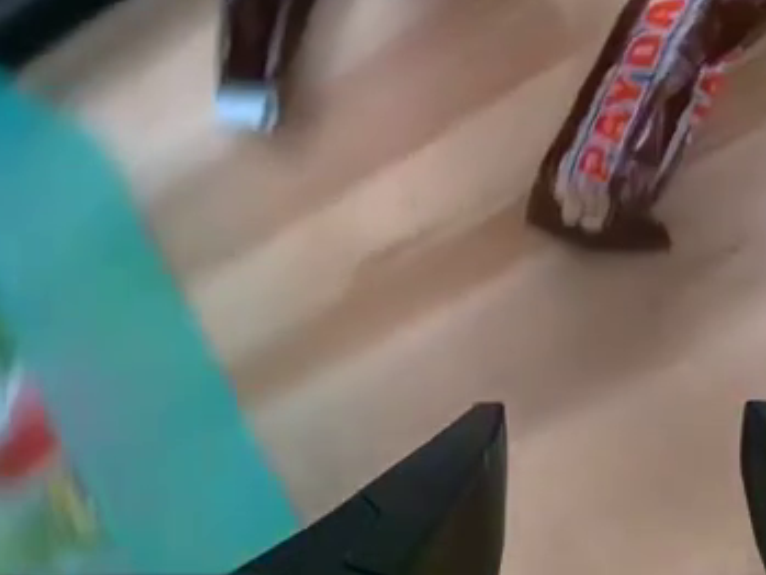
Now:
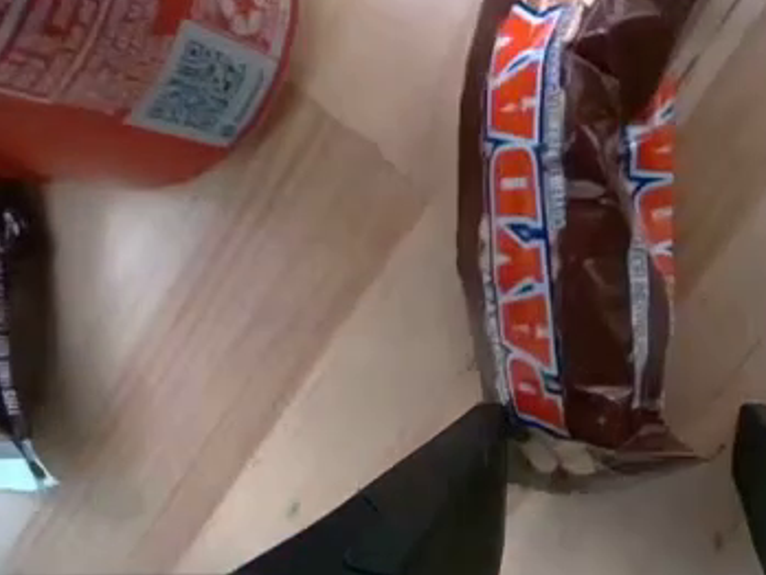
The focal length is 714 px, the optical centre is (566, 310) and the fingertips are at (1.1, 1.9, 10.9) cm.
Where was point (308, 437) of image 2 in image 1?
[431, 167]
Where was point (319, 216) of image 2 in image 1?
[492, 42]
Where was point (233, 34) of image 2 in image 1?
out of view
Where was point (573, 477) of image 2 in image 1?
[586, 234]
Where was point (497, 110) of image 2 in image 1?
[651, 13]
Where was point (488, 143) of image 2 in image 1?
[637, 28]
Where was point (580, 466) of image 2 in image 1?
[594, 220]
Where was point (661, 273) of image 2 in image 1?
[686, 143]
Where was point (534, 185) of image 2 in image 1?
[656, 54]
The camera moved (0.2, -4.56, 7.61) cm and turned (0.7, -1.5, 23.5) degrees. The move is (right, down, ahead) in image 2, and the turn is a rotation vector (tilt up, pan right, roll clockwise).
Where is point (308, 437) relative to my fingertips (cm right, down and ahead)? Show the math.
In image 1: (431, 167)
Lens distortion: small
Corrected for the turn = (431, 167) rotated by (-0.7, 1.5, -23.5) degrees = (406, 238)
Shift in y = 238 − 437 = -199 px
Pixels from centre = 238 − 310 = -72 px
Depth = (focal length × move down − pixels from centre × move ahead) ÷ shift = (714 × (-4.56) − (-72) × 7.61) ÷ (-199) = (-3255.84 − (-547.92)) ÷ (-199) = -2707.92 ÷ (-199) = 13.6 cm
Right of the camera = (x − centre x) × depth ÷ focal length = (308 − 566) × 13.6 ÷ 714 = -4.9 cm
Down from the camera = (y − centre y) × depth ÷ focal length = (437 − 310) × 13.6 ÷ 714 = 2.4 cm
Offset = (right, down, depth) − fingertips = (-4.9, 2.4, 13.6) − (1.1, 1.9, 10.9) = (-6.0, 0.5, 2.7) cm
Between the fingers? no
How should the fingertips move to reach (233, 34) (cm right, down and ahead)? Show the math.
In image 1: out of view, so can't triangulate
Depth ≈ 10.8 cm
Right of the camera = (x − centre x) × depth ÷ focal length = (233 − 566) × 10.8 ÷ 714 = -5.0 cm
Down from the camera = (y − centre y) × depth ÷ focal length = (34 − 310) × 10.8 ÷ 714 = -4.2 cm
Offset = (right, down, depth) − fingertips = (-5.0, -4.2, 10.8) − (1.1, 1.9, 10.9) = (-6.1, -6.1, -0.1) cm
Between the fingers? no
